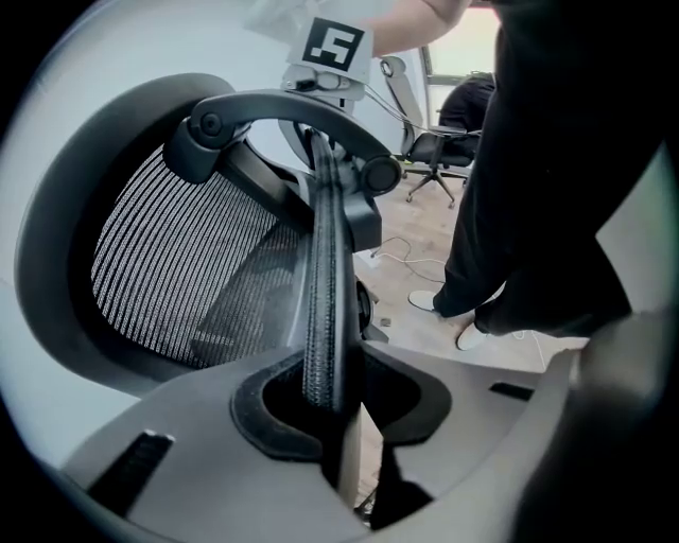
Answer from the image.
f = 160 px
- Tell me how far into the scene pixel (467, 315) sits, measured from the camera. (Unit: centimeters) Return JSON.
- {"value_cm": 82.1}
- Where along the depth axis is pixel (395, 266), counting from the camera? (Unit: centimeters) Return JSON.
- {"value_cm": 112.7}
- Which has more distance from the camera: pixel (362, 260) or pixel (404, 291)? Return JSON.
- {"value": "pixel (362, 260)"}
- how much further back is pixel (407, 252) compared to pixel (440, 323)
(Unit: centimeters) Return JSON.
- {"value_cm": 29.7}
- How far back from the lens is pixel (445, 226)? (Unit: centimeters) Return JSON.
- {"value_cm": 113.8}
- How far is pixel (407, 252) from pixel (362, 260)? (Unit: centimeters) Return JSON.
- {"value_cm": 35.4}
